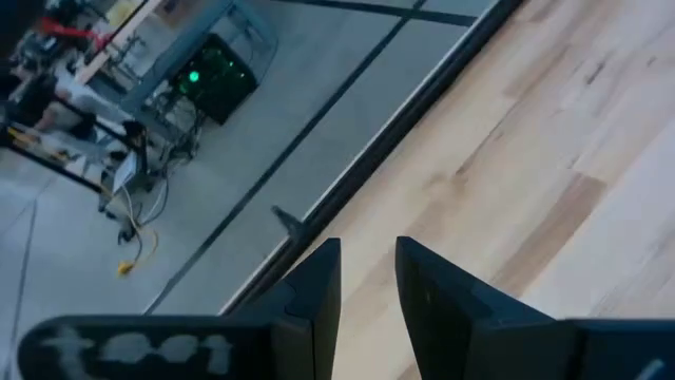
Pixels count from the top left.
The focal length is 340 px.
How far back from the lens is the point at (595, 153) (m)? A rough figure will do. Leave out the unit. 0.32
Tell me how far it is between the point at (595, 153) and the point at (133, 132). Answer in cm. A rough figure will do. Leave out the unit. 383
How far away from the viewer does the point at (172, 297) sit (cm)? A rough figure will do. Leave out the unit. 202
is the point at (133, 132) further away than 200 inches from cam No.
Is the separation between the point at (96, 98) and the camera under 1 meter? No.
